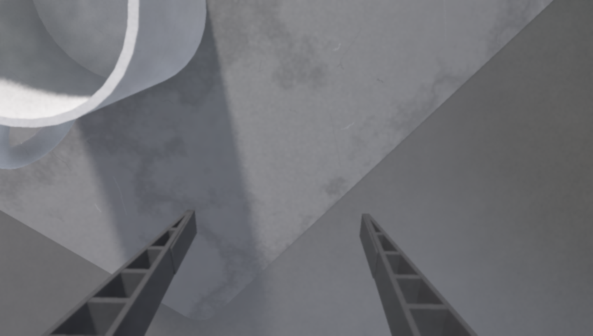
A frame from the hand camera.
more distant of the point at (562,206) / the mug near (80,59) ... The point at (562,206).
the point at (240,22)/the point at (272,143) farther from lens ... The point at (272,143).
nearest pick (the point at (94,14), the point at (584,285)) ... The point at (94,14).
